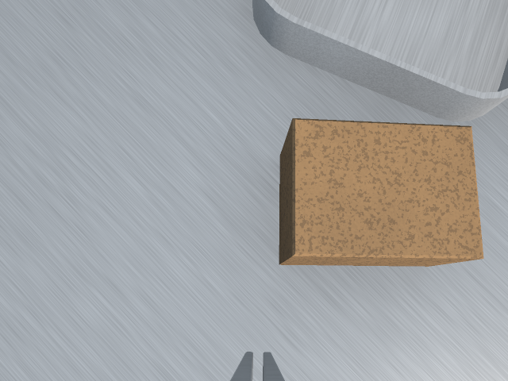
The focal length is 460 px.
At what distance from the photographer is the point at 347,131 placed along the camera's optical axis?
15.0 centimetres

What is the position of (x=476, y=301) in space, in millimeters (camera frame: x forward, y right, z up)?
(183, 92, -46)

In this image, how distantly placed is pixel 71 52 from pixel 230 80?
0.222 ft

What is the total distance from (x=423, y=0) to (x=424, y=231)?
0.409ft

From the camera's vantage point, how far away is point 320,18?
20.5 cm

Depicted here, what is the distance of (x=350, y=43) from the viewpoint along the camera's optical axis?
178 millimetres

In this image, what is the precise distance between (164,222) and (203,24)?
0.090 metres

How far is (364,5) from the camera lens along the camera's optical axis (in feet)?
0.682

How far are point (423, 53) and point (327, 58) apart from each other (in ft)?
0.156

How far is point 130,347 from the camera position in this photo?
0.174 m

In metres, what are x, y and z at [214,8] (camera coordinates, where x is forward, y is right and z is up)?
(0.207, -0.017, 0.081)

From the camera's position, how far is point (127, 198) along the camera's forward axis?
0.612 feet

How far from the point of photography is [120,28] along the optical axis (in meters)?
0.203

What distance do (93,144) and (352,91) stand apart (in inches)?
4.42

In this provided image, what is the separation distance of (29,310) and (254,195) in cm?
9.4

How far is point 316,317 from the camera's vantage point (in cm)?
17.9

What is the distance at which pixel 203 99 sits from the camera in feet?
0.647

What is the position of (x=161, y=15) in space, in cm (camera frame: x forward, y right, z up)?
(20.5, -4.1, 7.7)
